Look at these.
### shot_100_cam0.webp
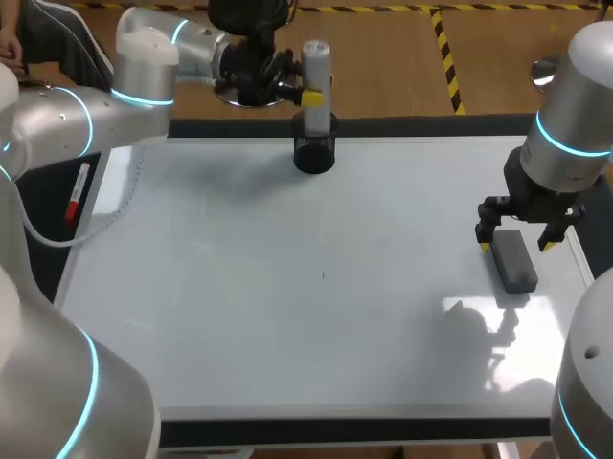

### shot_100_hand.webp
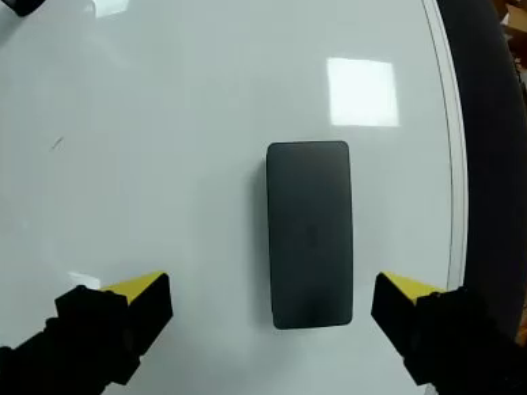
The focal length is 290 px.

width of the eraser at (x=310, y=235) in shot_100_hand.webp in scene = 0.05 m
